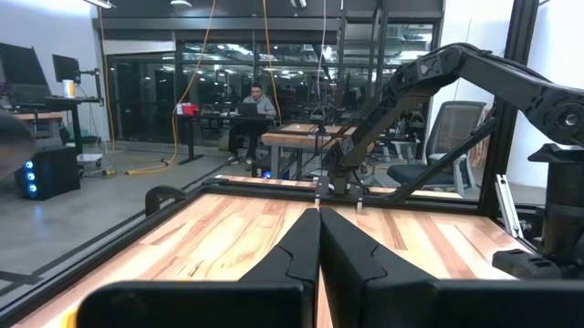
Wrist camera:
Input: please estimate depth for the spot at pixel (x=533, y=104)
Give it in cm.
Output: 36.0
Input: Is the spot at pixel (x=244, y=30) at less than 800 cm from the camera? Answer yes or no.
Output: Yes.
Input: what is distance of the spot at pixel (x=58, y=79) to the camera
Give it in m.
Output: 3.457
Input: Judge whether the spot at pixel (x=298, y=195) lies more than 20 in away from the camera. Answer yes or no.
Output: Yes.
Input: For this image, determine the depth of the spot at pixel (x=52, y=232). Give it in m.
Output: 2.360
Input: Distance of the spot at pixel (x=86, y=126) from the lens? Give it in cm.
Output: 429.3
